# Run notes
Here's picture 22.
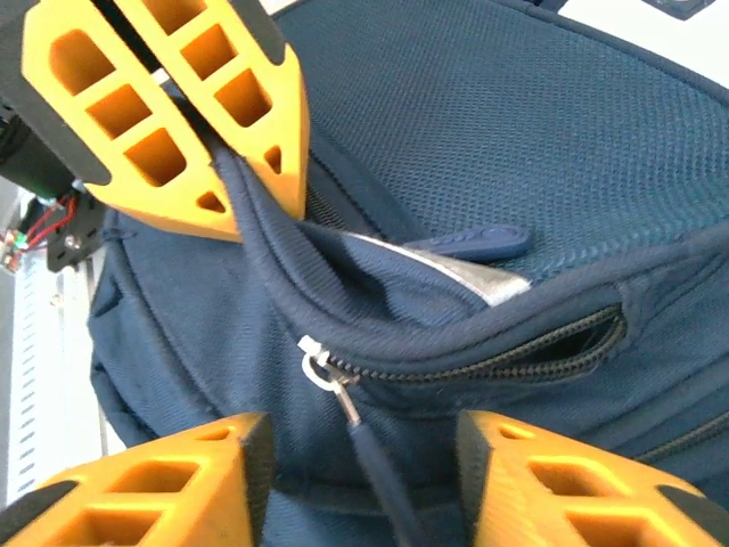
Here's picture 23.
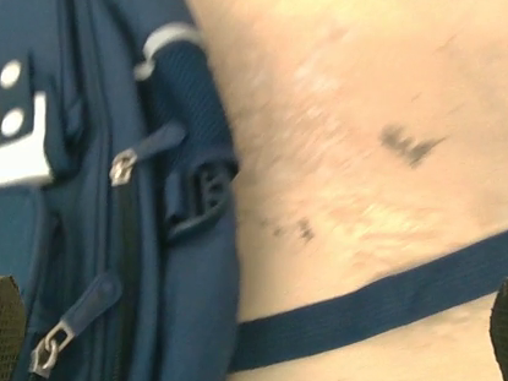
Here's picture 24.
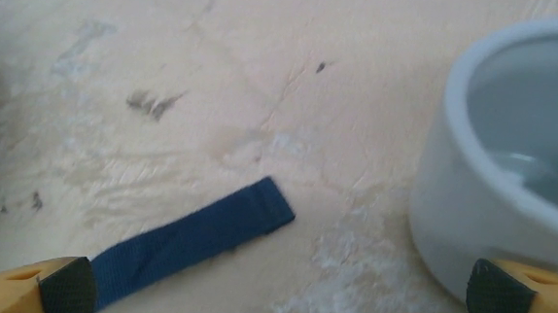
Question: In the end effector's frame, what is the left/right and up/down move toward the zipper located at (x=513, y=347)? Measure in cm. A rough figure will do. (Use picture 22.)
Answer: Right: 3 centimetres and up: 2 centimetres.

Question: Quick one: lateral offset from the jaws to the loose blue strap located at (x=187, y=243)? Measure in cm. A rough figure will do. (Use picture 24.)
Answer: Left: 4 centimetres.

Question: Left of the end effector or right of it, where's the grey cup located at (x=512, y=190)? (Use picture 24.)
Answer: Right.

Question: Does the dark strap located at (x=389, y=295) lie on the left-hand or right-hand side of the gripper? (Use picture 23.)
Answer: Right.

